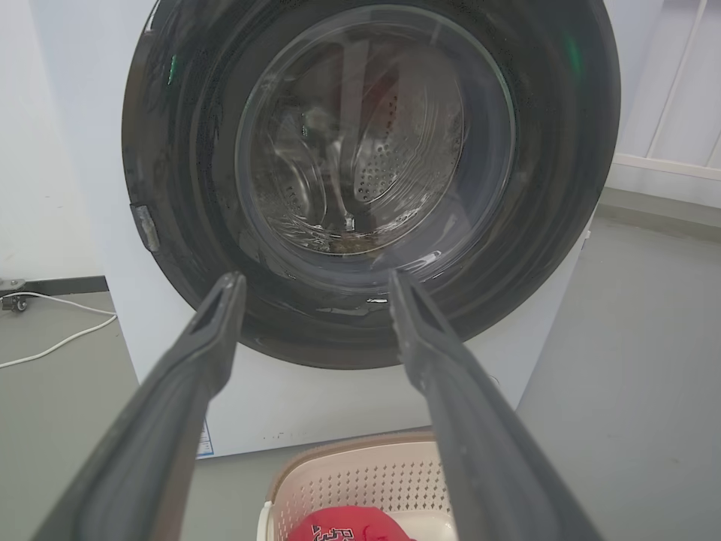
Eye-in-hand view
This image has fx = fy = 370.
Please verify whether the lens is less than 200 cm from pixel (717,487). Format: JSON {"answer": true}
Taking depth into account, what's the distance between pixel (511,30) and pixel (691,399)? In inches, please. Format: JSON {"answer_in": 32.3}
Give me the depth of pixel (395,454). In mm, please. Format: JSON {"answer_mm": 507}
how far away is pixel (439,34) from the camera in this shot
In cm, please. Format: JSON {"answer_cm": 35.4}
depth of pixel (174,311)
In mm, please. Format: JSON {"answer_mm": 426}
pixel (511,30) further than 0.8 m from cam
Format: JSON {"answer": false}
